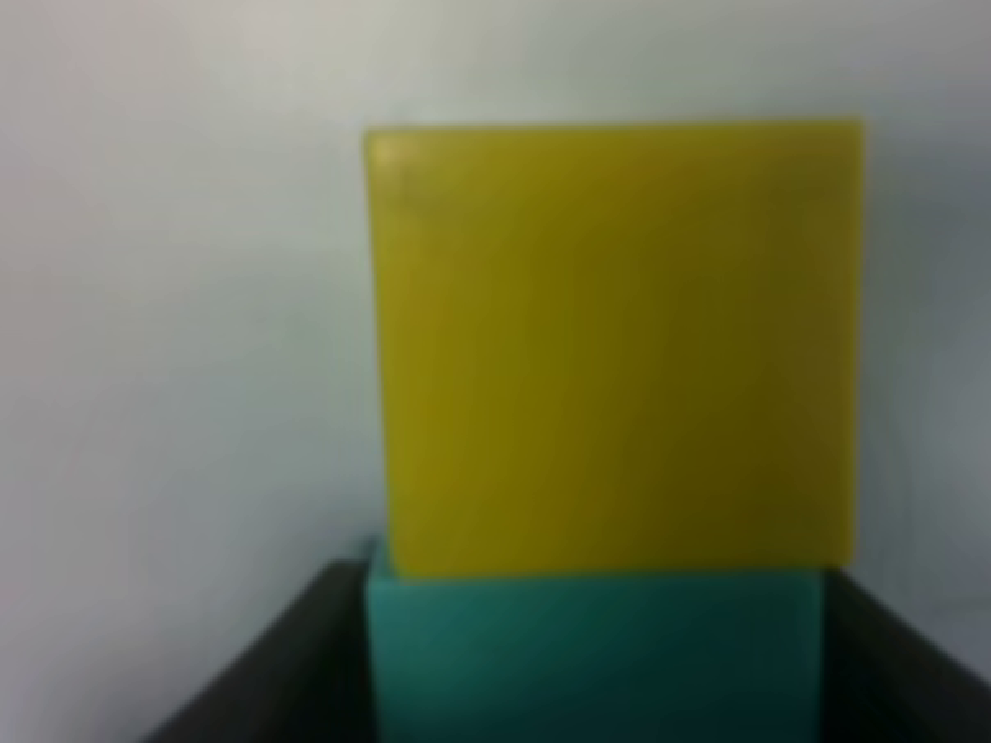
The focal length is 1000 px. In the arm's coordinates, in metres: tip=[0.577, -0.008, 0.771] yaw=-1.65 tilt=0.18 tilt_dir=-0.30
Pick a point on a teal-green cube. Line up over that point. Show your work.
Teal-green cube: at (591, 653)
Where the gripper would land: (549, 599)
Error right in the image ≈ 0.001 m
Error up in the image ≈ 0.007 m (measured parallel to the ground, though from here the point appears below the landing spot)
Image right, in the arm's axes = (cos(yaw), sin(yaw)) = (cos(-1.65), sin(-1.65)) = (-0.079, -0.997)
Image up, in the arm's axes = (-sin(yaw), cos(yaw)) = (0.997, -0.079)
Move = error right * image right + error up * image up = 0.001 * (-0.079, -0.997) + 0.007 * (0.997, -0.079) = (0.007, -0.002) m
Goal = tip + move = (0.577, -0.008) + (0.007, -0.002) = (0.584, -0.010) m
Distance to move = sqrt(0.007^2 + (-0.002)^2) = 0.007 m
Already lined up (within 0.02 m)? 0.007 < 0.02, so yes
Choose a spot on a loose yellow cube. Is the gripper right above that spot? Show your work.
Loose yellow cube: at (616, 341)
Where the gripper would land: (549, 599)
Error right in the image ≈ 0.003 m
Error up in the image ≈ 0.037 m
Image right, in the arm's axes = (cos(yaw), sin(yaw)) = (cos(-1.65), sin(-1.65)) = (-0.079, -0.997)
Image up, in the arm's axes = (-sin(yaw), cos(yaw)) = (0.997, -0.079)
Move = error right * image right + error up * image up = 0.003 * (-0.079, -0.997) + 0.037 * (0.997, -0.079) = (0.037, -0.006) m
Goal = tip + move = (0.577, -0.008) + (0.037, -0.006) = (0.614, -0.014) m
Distance to move = sqrt(0.037^2 + (-0.006)^2) = 0.037 m
Lined up (within 0.02 m)? 0.037 >= 0.02, so no
